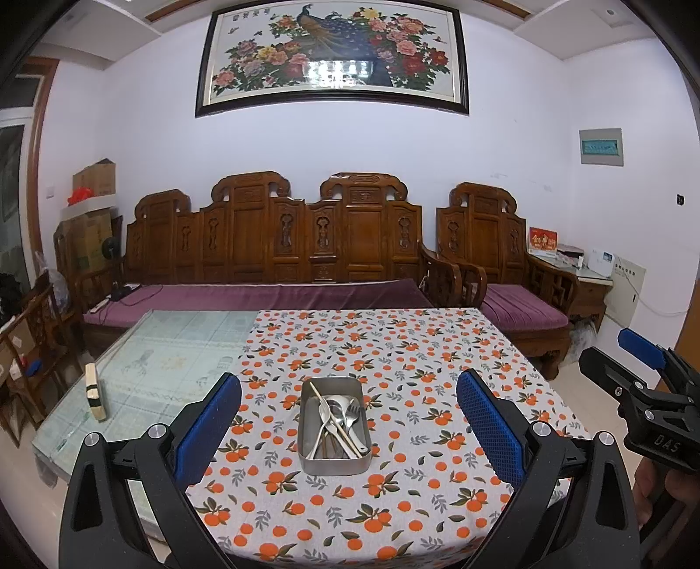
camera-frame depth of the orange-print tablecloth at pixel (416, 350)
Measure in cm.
about 73.9 centimeters

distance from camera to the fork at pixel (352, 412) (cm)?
about 51.5 centimeters

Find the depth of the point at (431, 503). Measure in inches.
about 12.6 inches

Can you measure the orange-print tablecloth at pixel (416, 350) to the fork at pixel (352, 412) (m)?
about 0.301 meters

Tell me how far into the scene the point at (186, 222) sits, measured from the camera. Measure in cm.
about 149.8 centimeters

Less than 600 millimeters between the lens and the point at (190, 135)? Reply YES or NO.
NO

